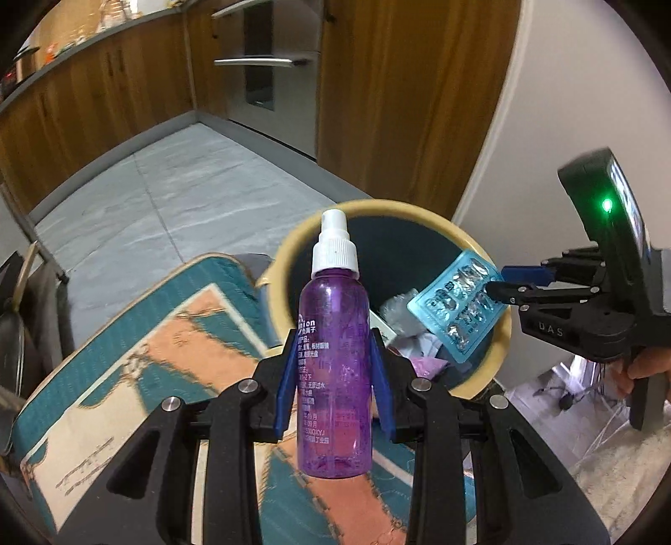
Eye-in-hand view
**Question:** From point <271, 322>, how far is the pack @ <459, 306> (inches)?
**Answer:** 6.3 inches

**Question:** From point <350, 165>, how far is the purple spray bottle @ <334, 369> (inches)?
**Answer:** 23.0 inches

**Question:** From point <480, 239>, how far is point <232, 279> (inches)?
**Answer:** 13.1 inches

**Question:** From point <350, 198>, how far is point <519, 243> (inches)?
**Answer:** 18.7 inches

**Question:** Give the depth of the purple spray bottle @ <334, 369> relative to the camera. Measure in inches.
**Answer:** 3.7 inches

